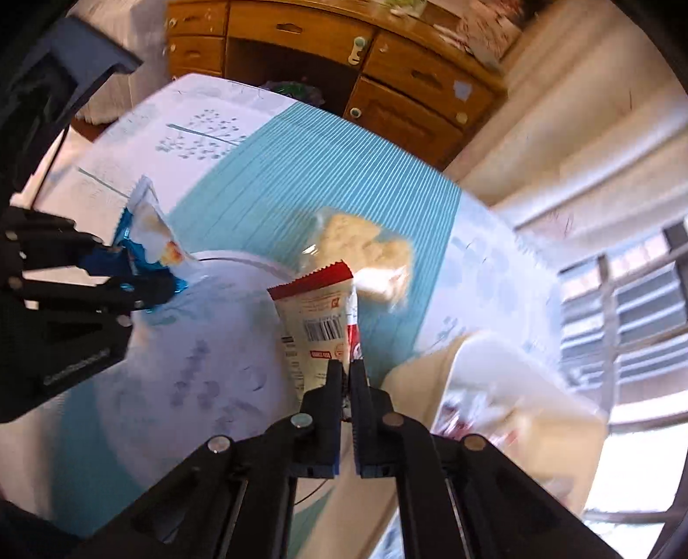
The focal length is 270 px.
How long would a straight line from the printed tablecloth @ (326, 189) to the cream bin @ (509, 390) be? 23.3 centimeters
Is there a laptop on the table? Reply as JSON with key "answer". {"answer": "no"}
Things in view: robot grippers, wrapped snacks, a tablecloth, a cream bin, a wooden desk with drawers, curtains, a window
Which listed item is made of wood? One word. Desk
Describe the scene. Two black grippers are working over a table covered with a teal and white printed cloth, one holding a red and white packet and the other a blue and white one. A clear-wrapped pack of pale biscuit-like food lies on the cloth, and a cream bin with packets inside stands at the lower right. Behind the table are a wooden desk with drawers, pale curtains and a bright window.
